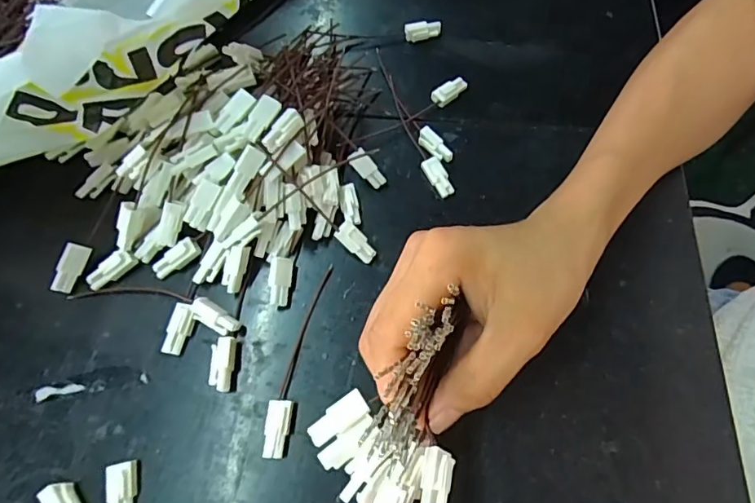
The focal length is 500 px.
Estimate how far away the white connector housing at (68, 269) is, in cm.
26.5
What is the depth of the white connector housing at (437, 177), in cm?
30.4
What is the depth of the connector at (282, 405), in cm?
25.6
